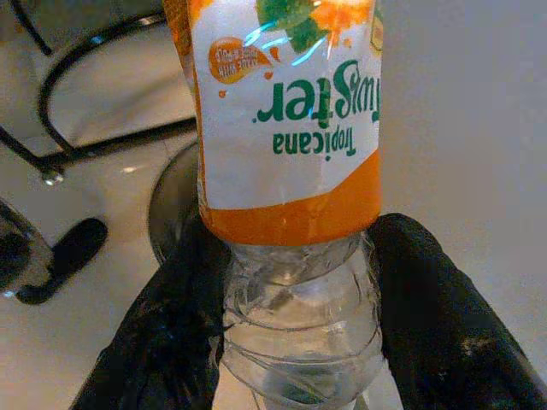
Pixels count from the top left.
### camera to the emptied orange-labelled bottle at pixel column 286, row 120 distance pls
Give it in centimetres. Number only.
6.2

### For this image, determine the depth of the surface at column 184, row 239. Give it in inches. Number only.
2.9

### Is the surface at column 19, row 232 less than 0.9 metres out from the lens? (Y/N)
Y

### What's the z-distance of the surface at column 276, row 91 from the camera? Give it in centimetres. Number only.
6.1

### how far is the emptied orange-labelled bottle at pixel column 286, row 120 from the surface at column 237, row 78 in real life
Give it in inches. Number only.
0.4

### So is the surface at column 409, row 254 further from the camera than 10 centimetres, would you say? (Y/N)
N

